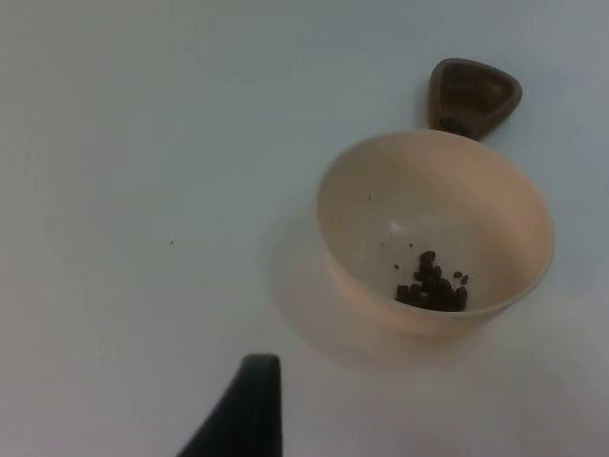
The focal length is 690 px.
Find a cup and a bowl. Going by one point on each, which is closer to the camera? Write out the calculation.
Cup: pixel (472, 95), depth ~ 58.3 cm
Bowl: pixel (433, 231), depth ~ 49.6 cm
Compare the depths: 49.6 < 58.3
Answer: bowl
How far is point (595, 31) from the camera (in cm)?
67.3
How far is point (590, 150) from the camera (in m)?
0.56
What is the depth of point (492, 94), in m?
0.58
